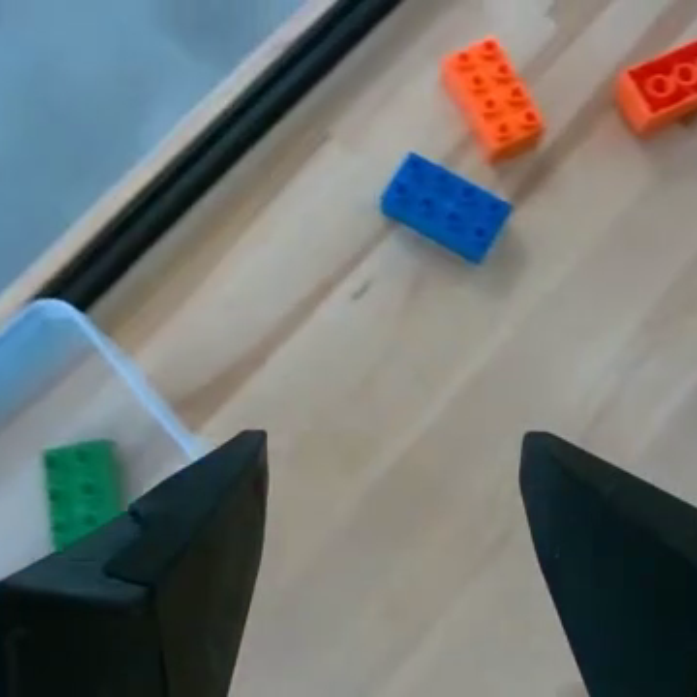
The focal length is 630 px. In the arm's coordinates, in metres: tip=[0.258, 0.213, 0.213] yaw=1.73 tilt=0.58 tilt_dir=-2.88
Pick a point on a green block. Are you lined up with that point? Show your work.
Green block: at (78, 490)
Going straight down, the gripper lands at: (398, 486)
Offset right in the image ≈ -0.161 m
Offset up in the image ≈ -0.002 m
Image right, in the arm's axes = (cos(yaw), sin(yaw)) = (cos(1.73), sin(1.73)) = (-0.159, 0.987)
Image up, in the arm's axes = (-sin(yaw), cos(yaw)) = (-0.987, -0.159)
Move = offset right × image right + offset up × image up = -0.161 × (-0.159, 0.987) + (-0.002) × (-0.987, -0.159) = (0.028, -0.159) m
New position = tip + move = (0.258, 0.213) + (0.028, -0.159) = (0.286, 0.054) m
Distance to move = √(0.028² + (-0.159)²) = 0.161 m
Lined up (within 0.02 m)? 0.161 ≥ 0.02, so no
